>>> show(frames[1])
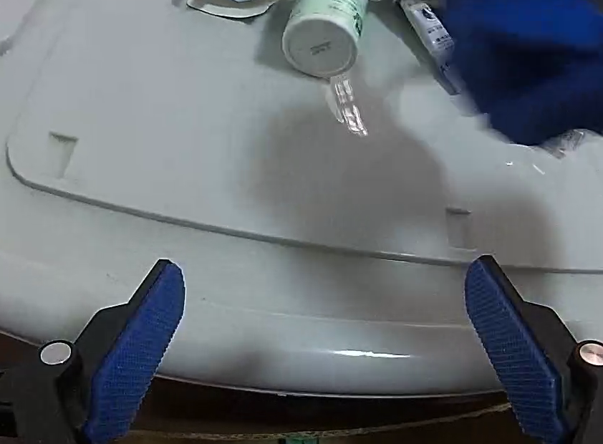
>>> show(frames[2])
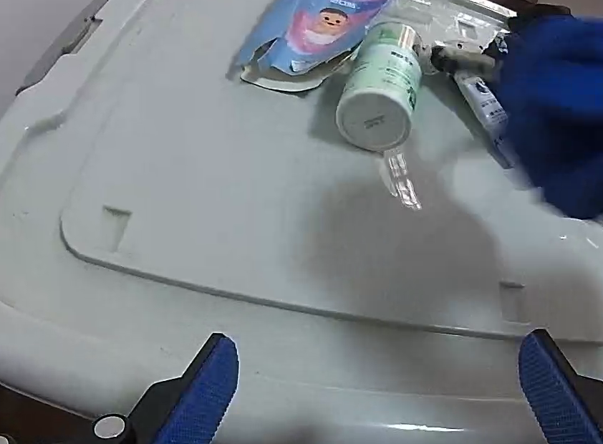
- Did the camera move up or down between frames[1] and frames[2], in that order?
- Up
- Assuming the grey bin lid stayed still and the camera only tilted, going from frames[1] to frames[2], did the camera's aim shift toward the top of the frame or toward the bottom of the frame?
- Toward the top of the frame
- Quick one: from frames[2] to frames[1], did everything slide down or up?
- Up
